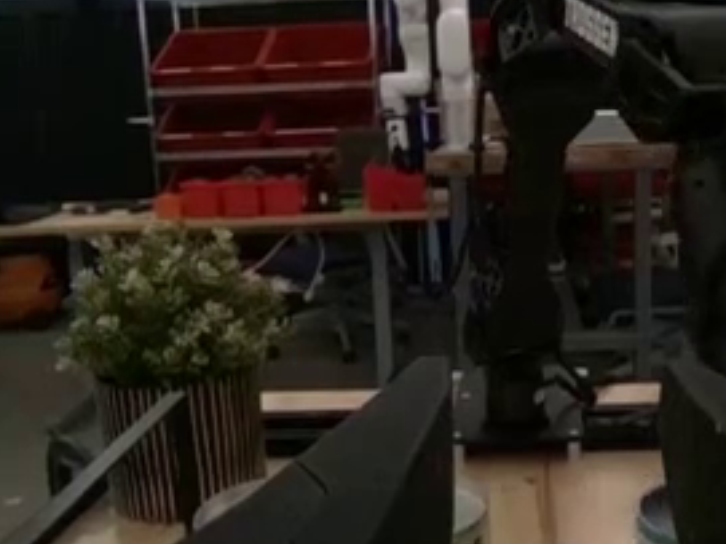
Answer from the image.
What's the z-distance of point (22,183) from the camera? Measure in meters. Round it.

4.53 m

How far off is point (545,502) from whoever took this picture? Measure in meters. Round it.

0.69 m

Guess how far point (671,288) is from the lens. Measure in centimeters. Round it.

292 cm

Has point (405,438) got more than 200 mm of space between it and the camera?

no

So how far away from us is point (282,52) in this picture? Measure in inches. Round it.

148 in

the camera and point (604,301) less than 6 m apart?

yes

